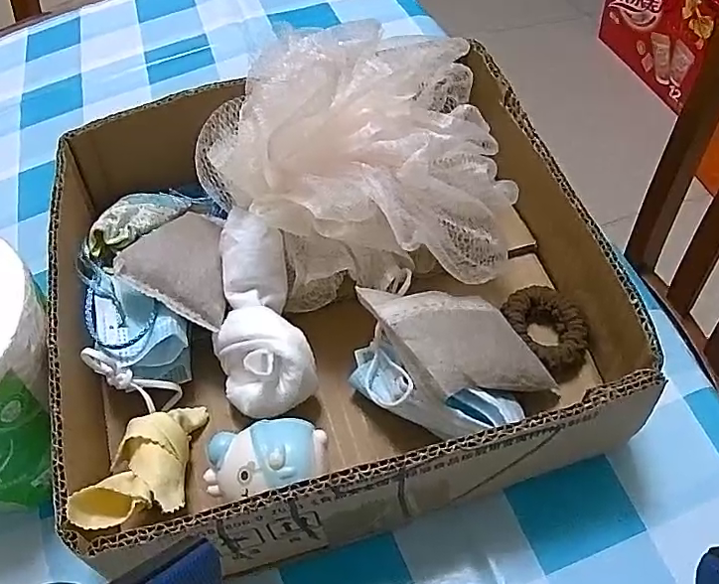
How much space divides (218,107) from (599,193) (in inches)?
51.37

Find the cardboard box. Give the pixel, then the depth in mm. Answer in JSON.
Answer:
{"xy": [388, 492], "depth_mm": 282}

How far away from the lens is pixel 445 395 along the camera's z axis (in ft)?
0.957

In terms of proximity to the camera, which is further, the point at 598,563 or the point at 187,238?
the point at 187,238

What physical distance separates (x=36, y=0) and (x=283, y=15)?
52.4 cm

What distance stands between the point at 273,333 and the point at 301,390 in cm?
2.9

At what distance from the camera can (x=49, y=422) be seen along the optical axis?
31.7 centimetres

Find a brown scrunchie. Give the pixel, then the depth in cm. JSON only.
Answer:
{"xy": [547, 323], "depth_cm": 36.9}

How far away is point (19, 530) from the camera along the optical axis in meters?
0.334

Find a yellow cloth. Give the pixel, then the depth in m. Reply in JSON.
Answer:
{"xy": [140, 467], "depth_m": 0.304}

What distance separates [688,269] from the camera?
772 millimetres

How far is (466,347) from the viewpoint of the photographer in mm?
309

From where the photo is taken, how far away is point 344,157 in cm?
32.5

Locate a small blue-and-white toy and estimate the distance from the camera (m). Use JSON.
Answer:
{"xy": [269, 457], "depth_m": 0.288}

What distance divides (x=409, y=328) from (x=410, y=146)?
81 millimetres

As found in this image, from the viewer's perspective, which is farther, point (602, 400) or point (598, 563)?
point (598, 563)

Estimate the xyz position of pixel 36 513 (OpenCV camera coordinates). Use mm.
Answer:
(-168, 107, 340)

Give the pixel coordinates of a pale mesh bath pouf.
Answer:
[359,144]

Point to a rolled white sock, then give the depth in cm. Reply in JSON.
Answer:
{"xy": [264, 358], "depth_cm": 32.3}

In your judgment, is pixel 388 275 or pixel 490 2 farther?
pixel 490 2

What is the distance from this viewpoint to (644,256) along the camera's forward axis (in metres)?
0.832

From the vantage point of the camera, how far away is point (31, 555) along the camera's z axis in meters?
0.325

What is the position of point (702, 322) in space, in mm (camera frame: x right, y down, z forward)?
(626, 46, 1253)
